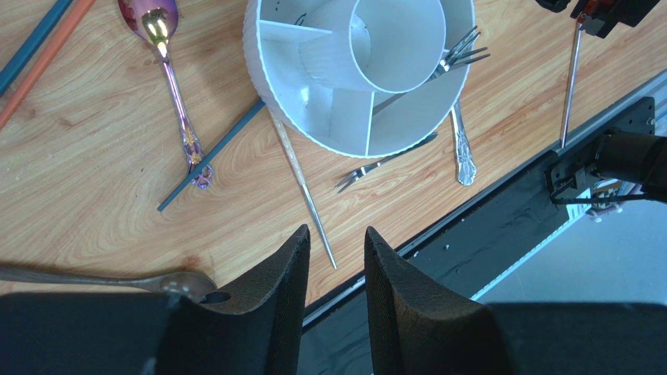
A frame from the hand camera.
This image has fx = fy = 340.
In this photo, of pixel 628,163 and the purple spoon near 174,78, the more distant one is pixel 628,163.
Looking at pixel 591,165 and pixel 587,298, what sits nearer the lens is pixel 591,165.
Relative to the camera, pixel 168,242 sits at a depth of 11.4 inches.
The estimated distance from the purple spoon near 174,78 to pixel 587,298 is 27.1 inches.
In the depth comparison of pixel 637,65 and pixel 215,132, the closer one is pixel 215,132.
